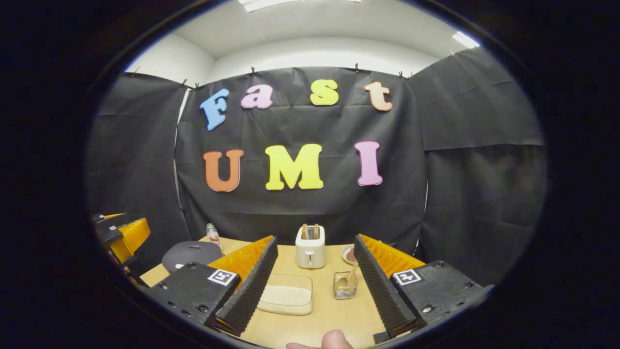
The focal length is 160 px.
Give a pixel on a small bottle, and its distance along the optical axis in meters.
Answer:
(211,235), 0.623 meters

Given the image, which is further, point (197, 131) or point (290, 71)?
point (290, 71)

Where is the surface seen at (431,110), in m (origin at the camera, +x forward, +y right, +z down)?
(0.755, 0.862, -0.551)

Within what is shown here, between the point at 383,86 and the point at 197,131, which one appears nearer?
the point at 197,131

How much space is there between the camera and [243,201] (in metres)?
0.914

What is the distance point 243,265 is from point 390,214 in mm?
1015

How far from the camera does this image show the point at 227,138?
907mm

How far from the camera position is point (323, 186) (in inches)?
36.66

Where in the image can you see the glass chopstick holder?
[345, 290]

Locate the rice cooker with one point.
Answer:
(191, 254)

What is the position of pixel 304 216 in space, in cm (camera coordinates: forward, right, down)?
(91.0, -4.3, 26.2)

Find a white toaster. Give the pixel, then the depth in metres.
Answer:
(310, 246), 0.566 metres

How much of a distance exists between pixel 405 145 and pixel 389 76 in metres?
0.754

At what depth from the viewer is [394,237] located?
899mm

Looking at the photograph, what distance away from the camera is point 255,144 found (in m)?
0.933

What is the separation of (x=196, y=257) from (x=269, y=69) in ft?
4.788

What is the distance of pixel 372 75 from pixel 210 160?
4.763ft

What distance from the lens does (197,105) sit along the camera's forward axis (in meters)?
0.806

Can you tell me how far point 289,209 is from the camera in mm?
916

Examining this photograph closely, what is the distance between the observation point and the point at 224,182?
906 millimetres
